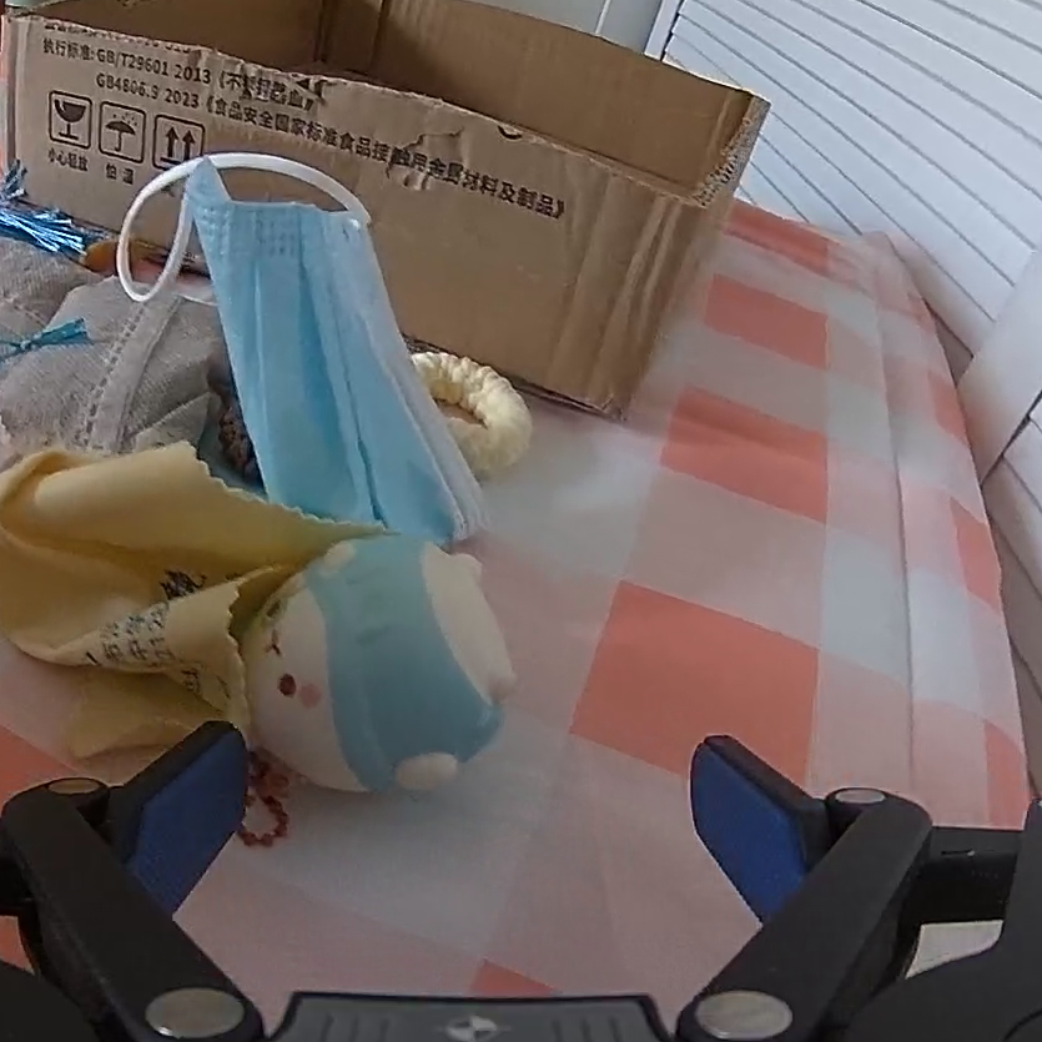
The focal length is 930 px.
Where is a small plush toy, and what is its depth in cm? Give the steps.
Pixel: (379, 673)
Endpoints: (245, 663), (509, 663)
Apparent size = 509 − 245 = 264 px
Physical size ≈ 4.6 cm
Distance from the camera = focal length × physical size ÷ apparent size = 930 × 4.6 ÷ 264 = 16.2 cm
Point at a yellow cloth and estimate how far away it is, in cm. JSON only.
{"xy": [105, 560], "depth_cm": 16.8}
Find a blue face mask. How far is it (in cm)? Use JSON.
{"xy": [330, 373], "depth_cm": 18.9}
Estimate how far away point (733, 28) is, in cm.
78.8
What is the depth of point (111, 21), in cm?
31.7
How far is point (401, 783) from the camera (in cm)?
15.8
